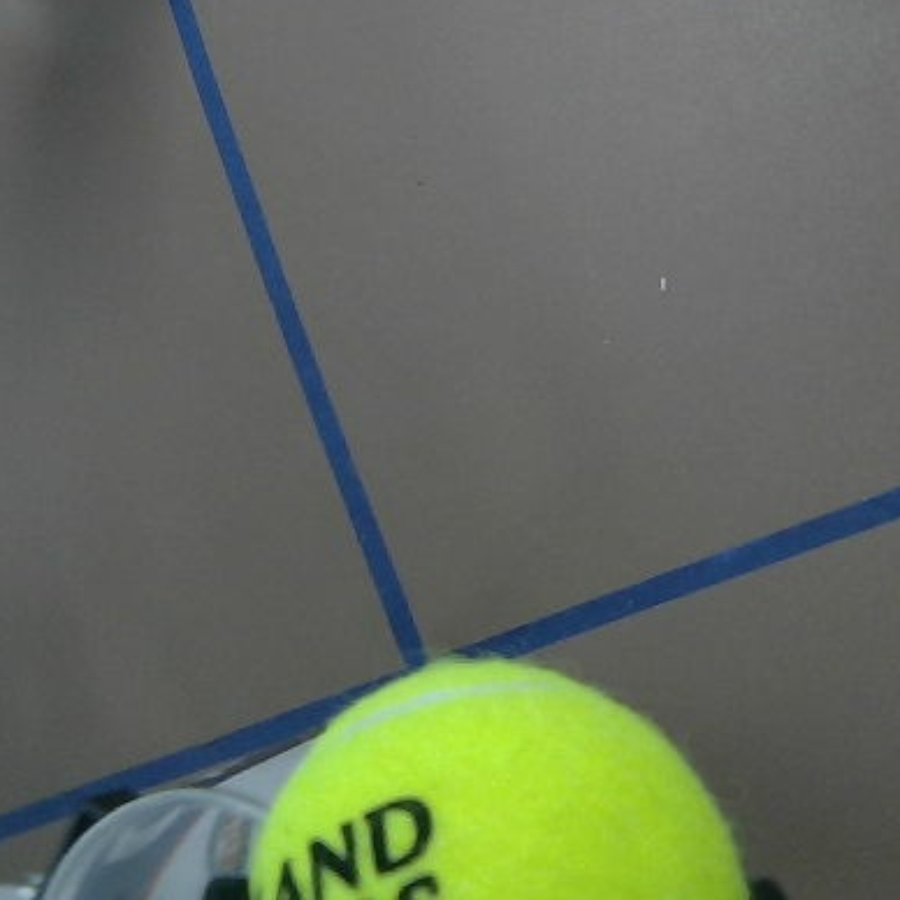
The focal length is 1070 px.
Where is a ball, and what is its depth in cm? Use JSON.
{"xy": [478, 778], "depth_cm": 12.7}
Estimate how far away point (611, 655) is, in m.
0.391
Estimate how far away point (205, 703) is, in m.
0.433
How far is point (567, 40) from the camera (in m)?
0.438
